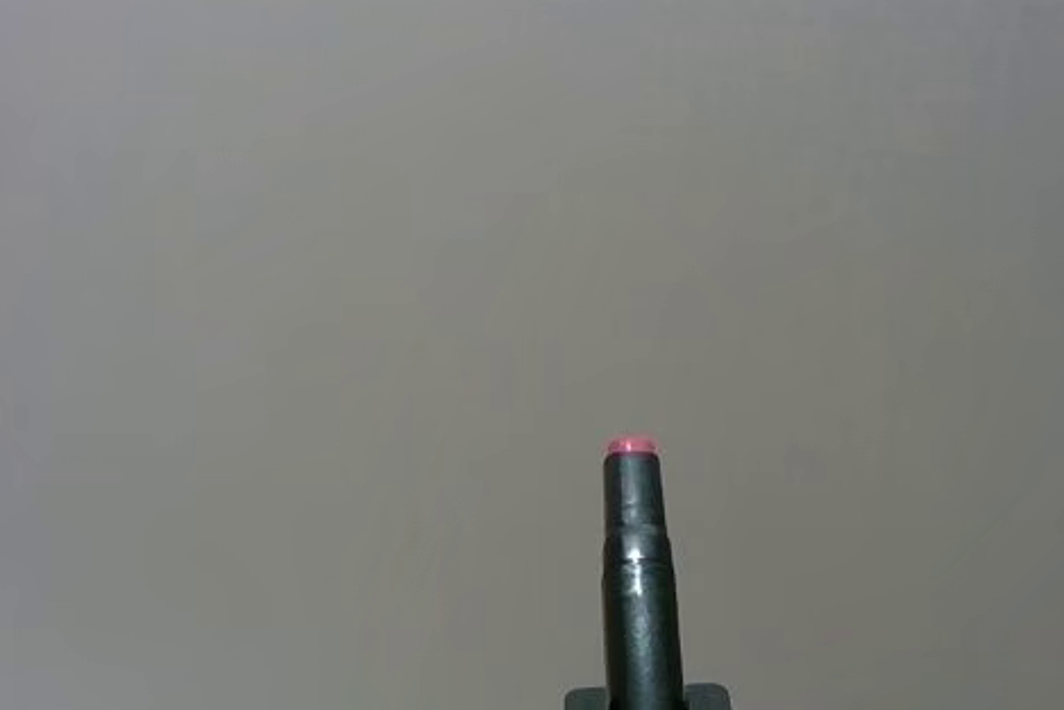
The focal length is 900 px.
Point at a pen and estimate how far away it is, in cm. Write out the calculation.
Pixel: (643, 604)
Edges: (606, 668), (681, 664)
Apparent span = √((681 − 606)² + (668 − 664)²) = 75 px
Real span ≈ 1.3 cm
Depth = focal length × real span ÷ apparent span = 900 × 1.3 ÷ 75 = 15.6 cm
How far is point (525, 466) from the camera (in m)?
0.32
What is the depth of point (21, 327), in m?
0.40
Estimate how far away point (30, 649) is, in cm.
40.3
